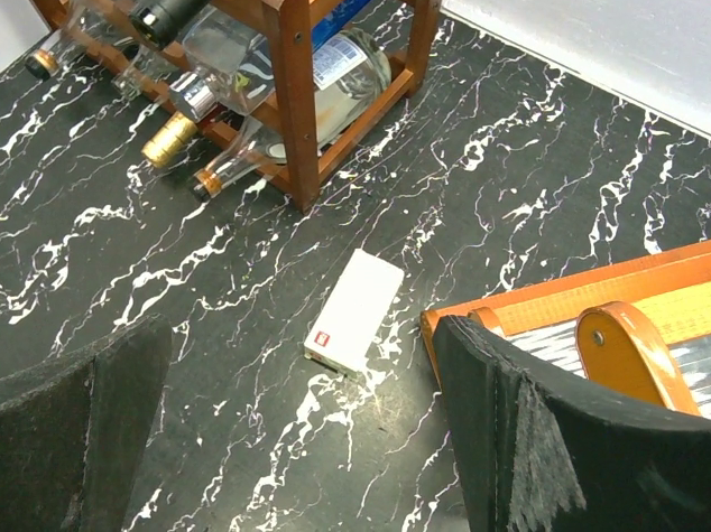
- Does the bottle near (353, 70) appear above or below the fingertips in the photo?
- above
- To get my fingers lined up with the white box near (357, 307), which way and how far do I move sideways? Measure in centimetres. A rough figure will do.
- right by 4 centimetres
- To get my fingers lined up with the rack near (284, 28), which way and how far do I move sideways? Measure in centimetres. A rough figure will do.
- left by 2 centimetres
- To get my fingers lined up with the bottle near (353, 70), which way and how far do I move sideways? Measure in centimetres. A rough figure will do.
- right by 4 centimetres
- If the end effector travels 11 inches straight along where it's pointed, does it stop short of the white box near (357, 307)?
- no
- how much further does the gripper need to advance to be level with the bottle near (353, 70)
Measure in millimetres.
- 414 millimetres
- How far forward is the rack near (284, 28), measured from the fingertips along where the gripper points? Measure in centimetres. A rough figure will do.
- 24 centimetres
